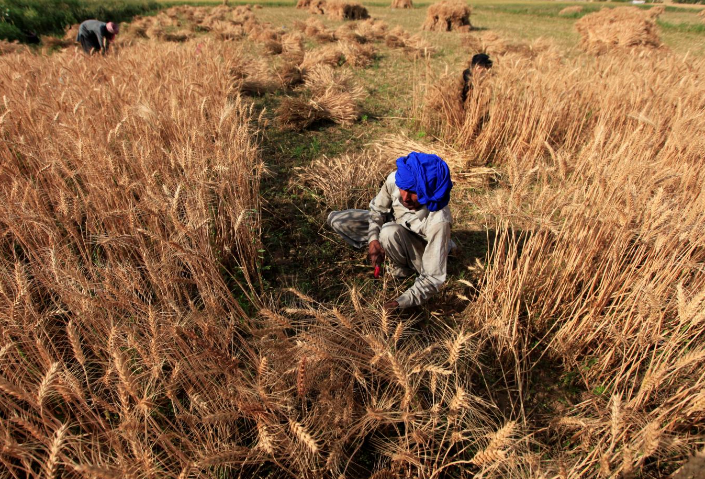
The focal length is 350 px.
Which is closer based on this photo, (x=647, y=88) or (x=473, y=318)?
(x=473, y=318)

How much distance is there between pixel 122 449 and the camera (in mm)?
1165

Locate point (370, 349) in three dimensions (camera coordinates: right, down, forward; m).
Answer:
(0.08, 0.49, 1.56)

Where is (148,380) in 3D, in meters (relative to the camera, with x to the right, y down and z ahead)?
(-0.86, 0.59, 1.47)

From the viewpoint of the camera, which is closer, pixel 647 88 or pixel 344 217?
pixel 344 217

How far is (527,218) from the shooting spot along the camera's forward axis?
1.70 m

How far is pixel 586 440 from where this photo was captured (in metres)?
1.42

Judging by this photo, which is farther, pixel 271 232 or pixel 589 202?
pixel 271 232

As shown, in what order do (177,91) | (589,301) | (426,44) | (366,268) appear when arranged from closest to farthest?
(589,301) → (366,268) → (177,91) → (426,44)

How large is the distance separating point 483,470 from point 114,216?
231 cm

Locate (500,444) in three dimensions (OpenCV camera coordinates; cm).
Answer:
(45, 62, 104)

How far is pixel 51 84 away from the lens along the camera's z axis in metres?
3.75

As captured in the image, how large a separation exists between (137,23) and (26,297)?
17474mm

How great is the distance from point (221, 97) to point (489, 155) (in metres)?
3.14

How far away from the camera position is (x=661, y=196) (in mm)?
1598

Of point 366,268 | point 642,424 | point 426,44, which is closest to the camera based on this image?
point 642,424

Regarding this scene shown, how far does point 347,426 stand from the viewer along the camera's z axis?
4.51 ft

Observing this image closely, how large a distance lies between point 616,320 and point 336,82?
16.2 ft

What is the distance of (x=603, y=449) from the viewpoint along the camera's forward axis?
1.33 m

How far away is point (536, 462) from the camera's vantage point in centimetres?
119

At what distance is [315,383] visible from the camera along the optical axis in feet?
4.87

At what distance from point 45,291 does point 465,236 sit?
288cm

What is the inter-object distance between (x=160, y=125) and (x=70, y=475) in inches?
92.9
